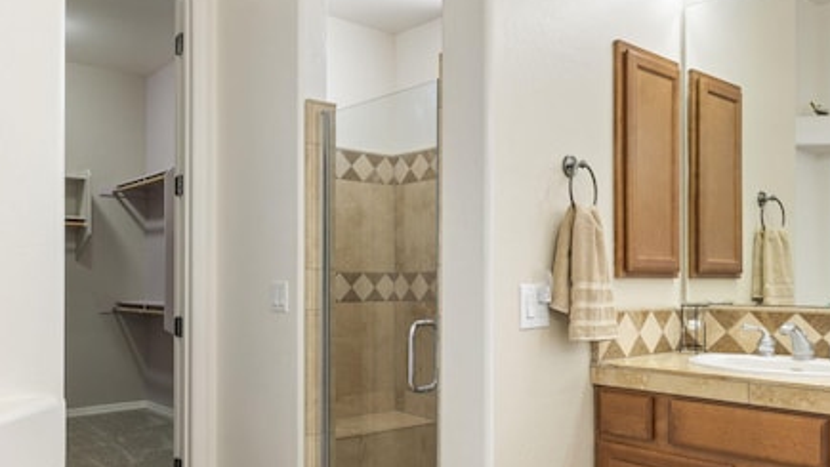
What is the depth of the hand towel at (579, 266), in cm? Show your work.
Endpoints: (572, 205), (586, 342)
Real size ≈ 39.4 cm
Size in the image = √((586 - 572)² + (342 - 205)²) = 138 px
Focal length ≈ 710 px
Depth = focal length · real size / size in the image = 710 · 39.4 / 138 = 202.7 cm
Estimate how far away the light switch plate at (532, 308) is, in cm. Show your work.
Endpoints: (534, 282), (534, 329)
Real size ≈ 13.2 cm
Size in the image = 329 - 282 = 47 px
Depth = focal length · real size / size in the image = 710 · 13.2 / 47 = 199.4 cm
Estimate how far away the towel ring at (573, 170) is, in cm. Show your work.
Endpoints: (581, 159), (594, 206)
Real size ≈ 14.7 cm
Size in the image = √((594 - 581)² + (206 - 159)²) = 49 px
Depth = focal length · real size / size in the image = 710 · 14.7 / 49 = 213.0 cm
